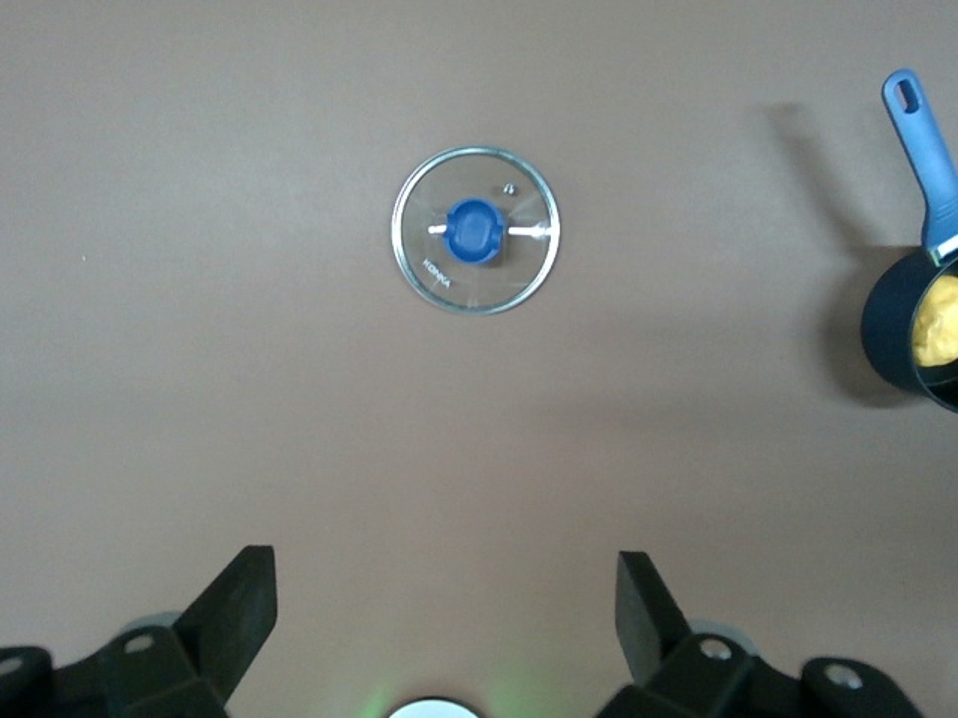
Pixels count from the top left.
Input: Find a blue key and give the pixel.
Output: I can't answer that: there isn't a blue key in the photo.
